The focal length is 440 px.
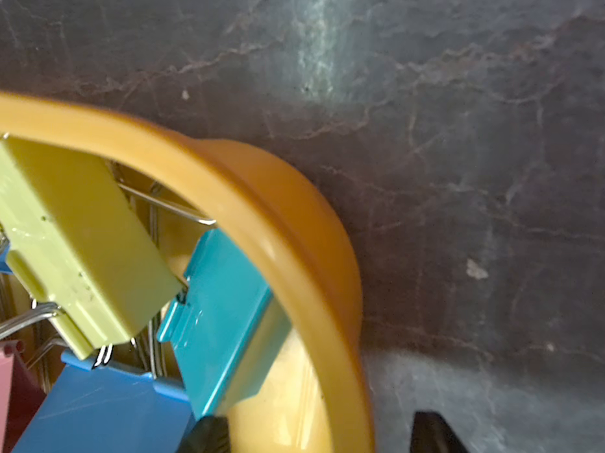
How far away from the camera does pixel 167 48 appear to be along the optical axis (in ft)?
0.422

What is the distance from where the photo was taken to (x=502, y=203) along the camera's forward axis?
112 mm

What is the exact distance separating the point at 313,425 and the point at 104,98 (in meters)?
0.117

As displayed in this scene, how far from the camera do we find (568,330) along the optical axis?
0.115 m

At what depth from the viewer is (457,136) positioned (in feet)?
0.365

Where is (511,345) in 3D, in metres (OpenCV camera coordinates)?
(0.057, 0.030, 0.120)

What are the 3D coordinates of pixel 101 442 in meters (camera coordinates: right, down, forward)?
(-0.056, 0.056, 0.129)

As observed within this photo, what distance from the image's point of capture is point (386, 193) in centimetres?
12.0

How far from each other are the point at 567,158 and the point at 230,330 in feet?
0.302

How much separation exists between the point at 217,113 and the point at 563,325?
110 millimetres

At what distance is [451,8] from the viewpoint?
104 millimetres

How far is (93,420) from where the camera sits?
0.435 ft

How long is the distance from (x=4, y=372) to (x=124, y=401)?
3.9cm

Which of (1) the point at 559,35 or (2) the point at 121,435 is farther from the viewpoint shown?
(2) the point at 121,435

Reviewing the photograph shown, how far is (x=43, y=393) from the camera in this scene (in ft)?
0.503

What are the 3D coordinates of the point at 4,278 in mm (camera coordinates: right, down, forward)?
(-107, 17, 162)

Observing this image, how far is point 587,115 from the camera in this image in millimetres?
102

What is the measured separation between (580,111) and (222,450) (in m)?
0.108

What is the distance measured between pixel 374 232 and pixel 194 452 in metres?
0.068

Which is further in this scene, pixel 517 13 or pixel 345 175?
pixel 345 175

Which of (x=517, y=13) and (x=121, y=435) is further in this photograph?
(x=121, y=435)
